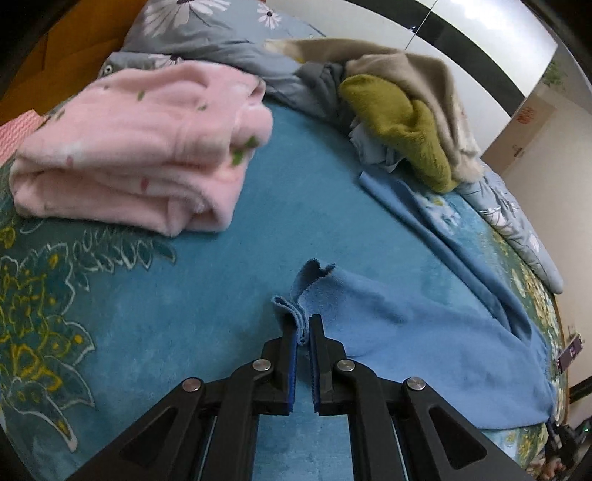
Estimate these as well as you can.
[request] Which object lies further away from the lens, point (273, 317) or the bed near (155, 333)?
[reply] Point (273, 317) is further.
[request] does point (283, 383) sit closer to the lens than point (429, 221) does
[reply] yep
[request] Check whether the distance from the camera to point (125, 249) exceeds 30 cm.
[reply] nope
